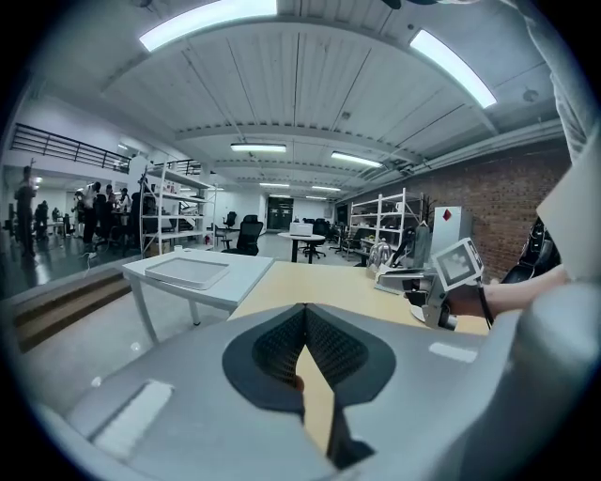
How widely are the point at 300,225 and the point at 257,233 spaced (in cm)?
80.4

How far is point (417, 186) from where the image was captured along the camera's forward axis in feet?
9.372

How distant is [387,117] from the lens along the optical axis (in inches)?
65.30

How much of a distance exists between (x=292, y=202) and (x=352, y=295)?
17.389 feet

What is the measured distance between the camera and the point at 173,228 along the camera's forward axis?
2.744 meters

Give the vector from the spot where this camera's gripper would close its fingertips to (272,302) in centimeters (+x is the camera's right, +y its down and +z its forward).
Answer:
(-11.7, 18.5, 36.5)

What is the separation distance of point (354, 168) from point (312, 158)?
137.8 cm

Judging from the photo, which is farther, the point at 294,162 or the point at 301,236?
the point at 294,162

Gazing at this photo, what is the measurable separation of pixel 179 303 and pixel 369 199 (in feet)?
19.193

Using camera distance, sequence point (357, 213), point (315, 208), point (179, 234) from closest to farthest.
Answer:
point (179, 234), point (357, 213), point (315, 208)

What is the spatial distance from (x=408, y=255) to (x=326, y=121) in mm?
3270

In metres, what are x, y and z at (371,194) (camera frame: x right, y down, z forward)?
(2.543, -1.565, 4.874)

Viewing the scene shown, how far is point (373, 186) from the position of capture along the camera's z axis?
4.648m

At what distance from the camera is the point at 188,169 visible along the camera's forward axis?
17.226 feet

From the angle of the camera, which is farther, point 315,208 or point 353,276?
point 315,208

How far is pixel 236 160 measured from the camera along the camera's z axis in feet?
12.498

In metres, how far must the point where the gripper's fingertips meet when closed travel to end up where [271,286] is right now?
0.541

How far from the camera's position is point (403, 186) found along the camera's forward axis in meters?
3.341

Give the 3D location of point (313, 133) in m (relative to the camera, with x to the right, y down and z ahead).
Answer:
(0.184, -1.904, 2.277)

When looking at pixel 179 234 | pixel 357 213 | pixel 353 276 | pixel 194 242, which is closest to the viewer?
pixel 353 276

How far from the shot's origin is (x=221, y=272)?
1.943 feet

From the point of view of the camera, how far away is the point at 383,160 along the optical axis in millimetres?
3104

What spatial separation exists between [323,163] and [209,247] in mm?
3960

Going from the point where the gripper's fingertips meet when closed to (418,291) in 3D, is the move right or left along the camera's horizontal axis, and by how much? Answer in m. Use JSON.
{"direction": "right", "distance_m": 0.215}

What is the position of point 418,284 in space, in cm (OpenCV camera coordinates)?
(22.2, 9.2, 22.2)

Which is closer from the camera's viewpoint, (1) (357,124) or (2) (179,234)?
(1) (357,124)

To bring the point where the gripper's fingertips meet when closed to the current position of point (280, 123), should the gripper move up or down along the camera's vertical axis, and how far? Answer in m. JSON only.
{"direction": "up", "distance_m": 2.133}
